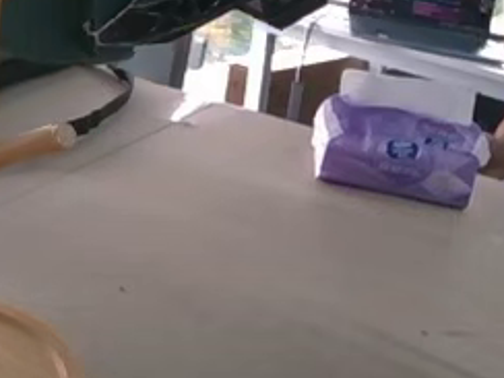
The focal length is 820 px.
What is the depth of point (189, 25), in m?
0.337
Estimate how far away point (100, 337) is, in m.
0.384
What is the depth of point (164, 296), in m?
0.430
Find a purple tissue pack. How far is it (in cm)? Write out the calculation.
Pixel: (397, 151)
Edge pixels: (313, 134), (479, 168)
Apparent size = sqrt((479 - 313)^2 + (168 - 134)^2) = 169 px
Actual size: about 13.1 cm
Distance = focal length * actual size / apparent size = 820 * 13.1 / 169 = 63.6 cm
